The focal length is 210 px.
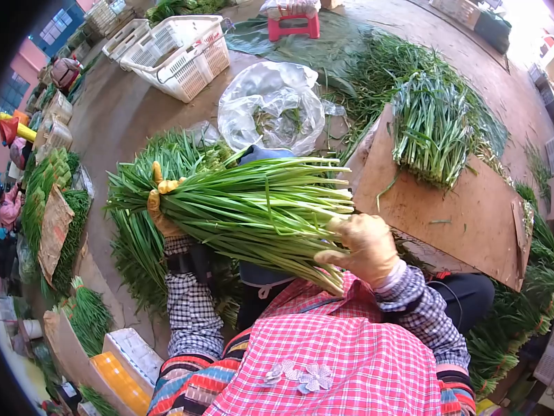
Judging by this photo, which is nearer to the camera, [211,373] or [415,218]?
[211,373]

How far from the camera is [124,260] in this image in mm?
557

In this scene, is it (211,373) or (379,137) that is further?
(379,137)

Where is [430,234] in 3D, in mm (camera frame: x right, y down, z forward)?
(375, 63, 422)

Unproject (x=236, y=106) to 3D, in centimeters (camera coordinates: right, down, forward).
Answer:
(-16.7, -39.8, 75.9)

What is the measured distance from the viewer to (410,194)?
448mm

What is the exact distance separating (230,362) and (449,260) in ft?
2.48

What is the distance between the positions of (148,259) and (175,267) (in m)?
0.16

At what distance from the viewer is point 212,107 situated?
109.2 centimetres

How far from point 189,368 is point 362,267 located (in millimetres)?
276

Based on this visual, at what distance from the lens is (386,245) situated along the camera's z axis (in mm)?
275

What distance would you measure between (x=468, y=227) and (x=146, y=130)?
176.4cm

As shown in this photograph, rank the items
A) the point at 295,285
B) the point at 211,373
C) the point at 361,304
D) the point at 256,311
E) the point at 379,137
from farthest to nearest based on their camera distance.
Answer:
1. the point at 379,137
2. the point at 256,311
3. the point at 295,285
4. the point at 361,304
5. the point at 211,373

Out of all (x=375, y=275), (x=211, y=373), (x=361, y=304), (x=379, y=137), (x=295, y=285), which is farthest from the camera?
(x=379, y=137)

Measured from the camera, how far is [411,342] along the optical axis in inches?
7.24

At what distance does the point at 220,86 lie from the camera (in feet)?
3.60

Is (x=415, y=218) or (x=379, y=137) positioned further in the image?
(x=379, y=137)

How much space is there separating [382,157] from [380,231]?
0.27 m

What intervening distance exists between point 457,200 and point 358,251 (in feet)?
1.37

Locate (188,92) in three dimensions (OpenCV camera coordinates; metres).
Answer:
(-0.521, -0.658, 1.009)

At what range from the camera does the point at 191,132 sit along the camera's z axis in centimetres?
89.2

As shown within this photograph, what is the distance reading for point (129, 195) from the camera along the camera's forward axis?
13.38 inches

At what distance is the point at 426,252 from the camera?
0.62m
